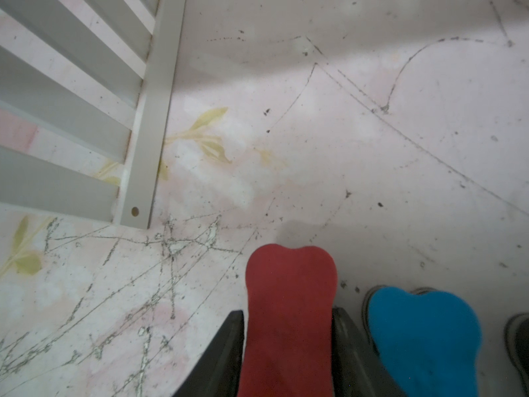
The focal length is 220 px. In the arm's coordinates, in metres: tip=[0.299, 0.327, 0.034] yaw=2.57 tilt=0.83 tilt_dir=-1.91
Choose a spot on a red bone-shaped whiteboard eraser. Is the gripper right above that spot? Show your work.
Red bone-shaped whiteboard eraser: at (290, 275)
Where the gripper would land: (285, 321)
Gap right in the picture ~ 0.004 m
Gap up in the picture ~ 0.017 m
Picture right, in the arm's axes = (cos(yaw), sin(yaw)) = (cos(2.57), sin(2.57)) = (-0.841, 0.541)
Picture up, in the arm's axes = (-sin(yaw), cos(yaw)) = (-0.541, -0.841)
Move = gap right * picture right + gap up * picture up = 0.004 * (-0.841, 0.541) + 0.017 * (-0.541, -0.841) = (-0.013, -0.012) m
Target = tip + move = (0.299, 0.327) + (-0.013, -0.012) = (0.286, 0.315) m
Length of the move = sqrt((-0.013)**2 + (-0.012)**2) = 0.018 m
Lined up (within 0.02 m)? 0.018 < 0.02, so yes
